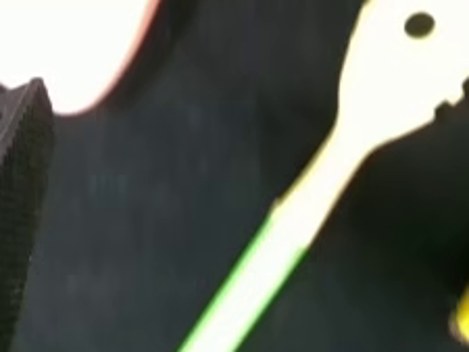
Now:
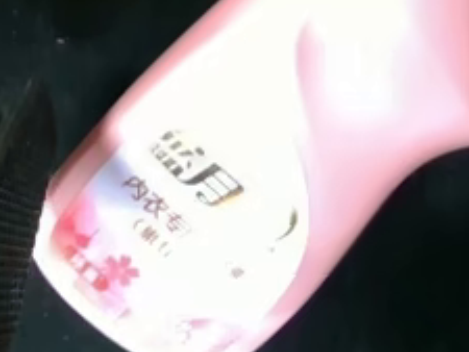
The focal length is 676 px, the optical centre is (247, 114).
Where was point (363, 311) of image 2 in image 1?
[191, 74]
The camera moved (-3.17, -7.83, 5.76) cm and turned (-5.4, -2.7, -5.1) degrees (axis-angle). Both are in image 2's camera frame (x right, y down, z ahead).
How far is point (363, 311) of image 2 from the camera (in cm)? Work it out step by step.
Same point in image 1: (191, 74)
Lens distortion: small
With the camera's turn undone = (191, 74) rotated by (5.4, 2.7, 5.1) degrees = (229, 6)
Parallax in y = 6 - 311 = -305 px
Pixels from centre = 6 - 114 = -108 px
Depth = (focal length × move down - pixels from centre × move ahead) / parallax = (676 × (-7.83) - (-108) × 5.76) / (-305) = (-5293.08 - (-622.08)) / (-305) = -4671 / (-305) = 15.3 cm
